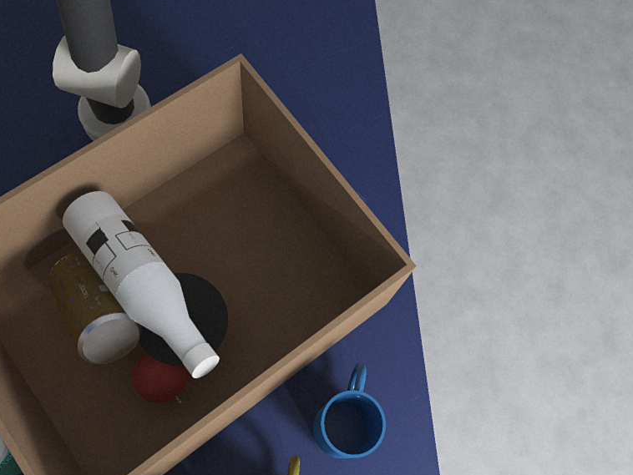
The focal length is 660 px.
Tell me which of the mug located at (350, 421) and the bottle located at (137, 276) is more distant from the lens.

the mug

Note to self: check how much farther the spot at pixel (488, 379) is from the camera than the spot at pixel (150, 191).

62.7 cm

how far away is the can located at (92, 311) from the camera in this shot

66.3 cm

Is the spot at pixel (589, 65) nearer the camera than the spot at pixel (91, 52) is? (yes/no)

no

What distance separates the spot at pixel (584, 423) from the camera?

145.4 cm

